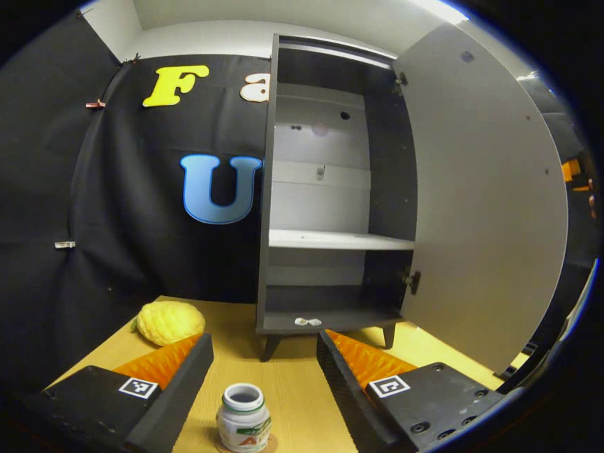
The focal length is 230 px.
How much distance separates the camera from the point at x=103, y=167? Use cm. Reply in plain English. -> The point at x=103, y=167 lies at roughly 61.6 cm from the camera.
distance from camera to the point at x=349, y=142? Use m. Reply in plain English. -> In this image, the depth of the point at x=349, y=142 is roughly 0.738 m.
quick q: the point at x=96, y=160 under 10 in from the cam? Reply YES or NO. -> NO
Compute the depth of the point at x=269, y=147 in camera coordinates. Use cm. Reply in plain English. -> From where the picture was taken, the point at x=269, y=147 is about 39.5 cm away.
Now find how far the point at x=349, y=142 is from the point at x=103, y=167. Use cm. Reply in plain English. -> From the point at x=103, y=167 to the point at x=349, y=142 it is 98.4 cm.
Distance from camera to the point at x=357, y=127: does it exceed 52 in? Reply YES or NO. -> NO
